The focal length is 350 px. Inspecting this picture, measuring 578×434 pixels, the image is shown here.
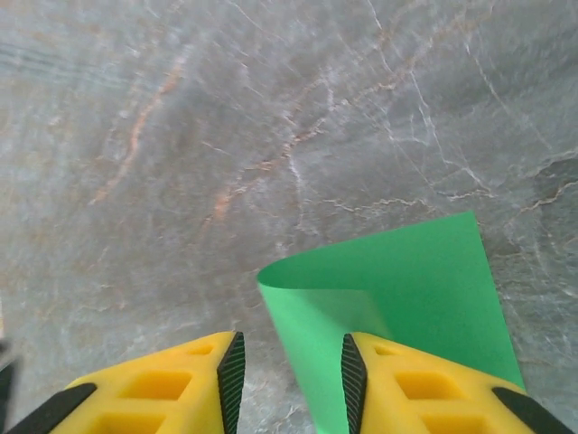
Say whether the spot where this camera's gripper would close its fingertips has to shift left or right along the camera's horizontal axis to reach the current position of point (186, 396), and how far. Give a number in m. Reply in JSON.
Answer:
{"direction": "left", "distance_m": 0.019}

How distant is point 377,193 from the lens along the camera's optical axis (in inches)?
6.18

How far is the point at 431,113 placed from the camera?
141 mm

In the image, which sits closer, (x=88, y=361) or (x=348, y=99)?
(x=348, y=99)

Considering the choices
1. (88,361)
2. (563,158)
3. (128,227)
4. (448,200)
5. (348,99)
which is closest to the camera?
(563,158)

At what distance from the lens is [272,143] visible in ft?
0.631

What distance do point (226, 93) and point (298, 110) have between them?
0.188ft

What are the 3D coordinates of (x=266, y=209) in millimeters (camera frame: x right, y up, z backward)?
(-14, 3, -197)

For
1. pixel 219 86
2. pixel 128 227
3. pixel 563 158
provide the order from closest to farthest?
pixel 563 158, pixel 219 86, pixel 128 227

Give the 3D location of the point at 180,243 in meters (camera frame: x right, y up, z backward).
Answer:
(-0.079, -0.021, -0.249)

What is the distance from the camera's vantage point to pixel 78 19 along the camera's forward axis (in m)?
0.331

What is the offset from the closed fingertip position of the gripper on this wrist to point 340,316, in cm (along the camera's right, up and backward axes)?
(2.2, -1.3, -7.3)

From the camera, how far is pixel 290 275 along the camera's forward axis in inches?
7.35

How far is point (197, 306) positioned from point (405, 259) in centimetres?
15.2

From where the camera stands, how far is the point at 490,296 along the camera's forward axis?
5.14 inches

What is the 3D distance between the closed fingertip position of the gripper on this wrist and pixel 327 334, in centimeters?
8.3

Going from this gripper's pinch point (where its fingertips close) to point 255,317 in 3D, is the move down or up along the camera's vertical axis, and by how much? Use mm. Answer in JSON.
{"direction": "down", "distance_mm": 26}

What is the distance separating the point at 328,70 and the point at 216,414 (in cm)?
15.2

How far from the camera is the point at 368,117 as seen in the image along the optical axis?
157mm

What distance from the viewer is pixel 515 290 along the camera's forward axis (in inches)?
4.97

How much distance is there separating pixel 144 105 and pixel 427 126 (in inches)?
8.42

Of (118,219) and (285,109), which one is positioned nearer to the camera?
(285,109)

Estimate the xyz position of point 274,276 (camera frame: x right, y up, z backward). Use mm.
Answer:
(-10, -34, -194)

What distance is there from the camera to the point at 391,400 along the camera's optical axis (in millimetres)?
59

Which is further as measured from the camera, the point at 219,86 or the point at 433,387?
the point at 219,86

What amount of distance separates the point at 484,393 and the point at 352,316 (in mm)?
102

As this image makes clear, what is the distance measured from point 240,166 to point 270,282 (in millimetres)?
69
